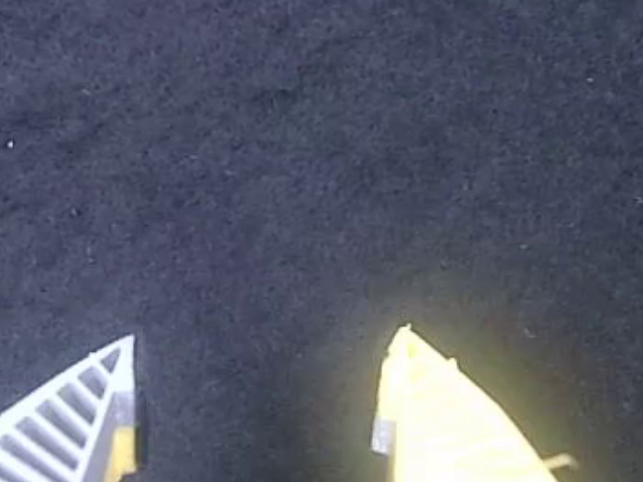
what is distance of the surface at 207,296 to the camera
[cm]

17.0

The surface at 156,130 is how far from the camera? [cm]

17.0

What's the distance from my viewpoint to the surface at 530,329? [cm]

18.5

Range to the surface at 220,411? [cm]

16.9

